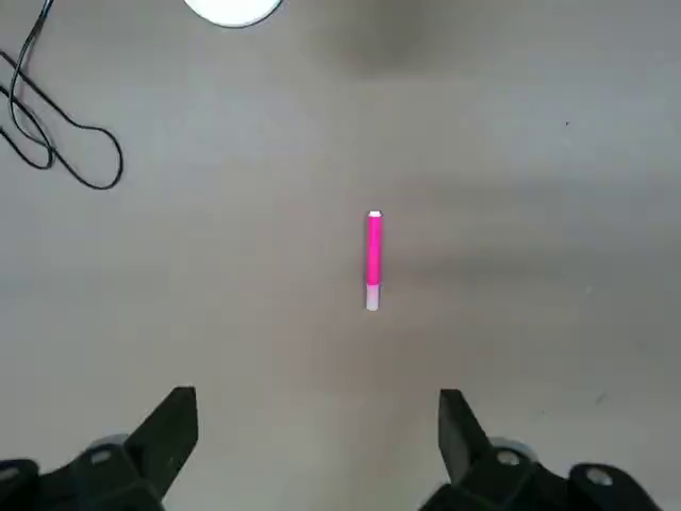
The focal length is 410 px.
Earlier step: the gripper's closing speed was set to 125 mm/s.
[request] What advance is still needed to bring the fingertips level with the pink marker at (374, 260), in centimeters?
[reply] 39.0
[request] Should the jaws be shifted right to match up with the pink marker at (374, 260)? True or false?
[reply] true
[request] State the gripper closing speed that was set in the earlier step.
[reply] 125 mm/s
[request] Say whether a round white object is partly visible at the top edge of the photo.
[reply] Yes, it is.
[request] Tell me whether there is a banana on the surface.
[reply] No, there isn't.
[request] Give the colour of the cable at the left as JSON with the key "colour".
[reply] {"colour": "black"}
